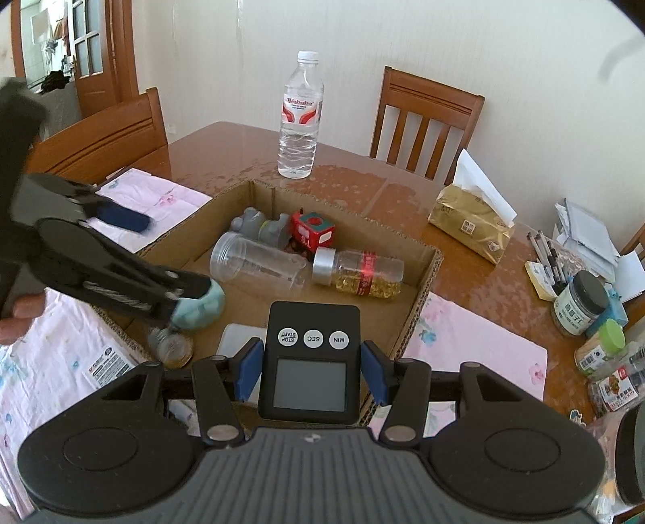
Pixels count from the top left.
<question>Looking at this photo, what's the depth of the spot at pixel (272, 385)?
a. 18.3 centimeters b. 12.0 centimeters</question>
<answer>b</answer>
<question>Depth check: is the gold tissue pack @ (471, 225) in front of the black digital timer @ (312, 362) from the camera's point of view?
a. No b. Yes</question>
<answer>a</answer>
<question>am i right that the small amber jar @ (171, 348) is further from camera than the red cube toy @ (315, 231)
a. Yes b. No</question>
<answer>b</answer>
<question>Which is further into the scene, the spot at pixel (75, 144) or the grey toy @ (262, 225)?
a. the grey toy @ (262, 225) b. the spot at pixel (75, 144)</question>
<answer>b</answer>
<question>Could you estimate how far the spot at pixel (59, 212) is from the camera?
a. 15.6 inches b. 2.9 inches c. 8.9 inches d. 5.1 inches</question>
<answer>d</answer>
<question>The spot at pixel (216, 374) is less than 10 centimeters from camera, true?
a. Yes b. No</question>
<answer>a</answer>
